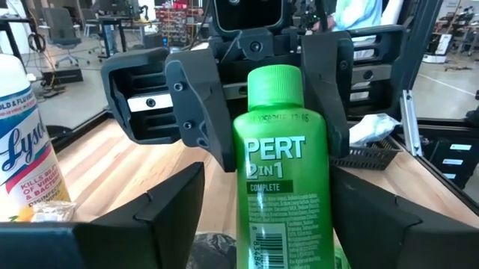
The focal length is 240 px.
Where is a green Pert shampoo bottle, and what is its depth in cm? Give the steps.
Pixel: (283, 221)
Endpoints: (237, 168), (328, 166)
Span in the image = sqrt((328 - 237)**2 + (168 - 166)**2) = 91 px
True span ~ 3.4 cm
Depth = focal length * true span / span in the image = 240 * 3.4 / 91 = 9.0 cm
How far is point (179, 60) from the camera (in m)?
0.138
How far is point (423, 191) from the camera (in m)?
0.400
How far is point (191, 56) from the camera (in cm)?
13.9
